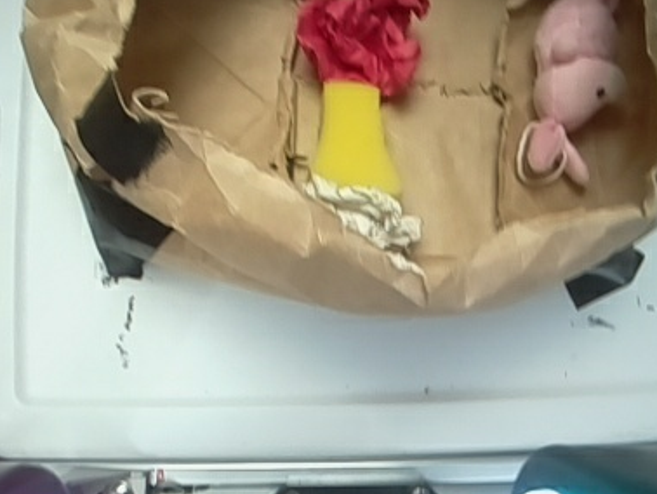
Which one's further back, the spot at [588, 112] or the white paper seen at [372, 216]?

The spot at [588, 112]

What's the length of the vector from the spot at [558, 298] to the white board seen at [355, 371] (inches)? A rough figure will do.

4 in

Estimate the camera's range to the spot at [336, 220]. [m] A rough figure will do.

0.17 m

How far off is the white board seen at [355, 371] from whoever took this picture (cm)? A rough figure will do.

28 cm

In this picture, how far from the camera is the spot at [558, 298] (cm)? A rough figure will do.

29 cm

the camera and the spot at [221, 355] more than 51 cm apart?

No

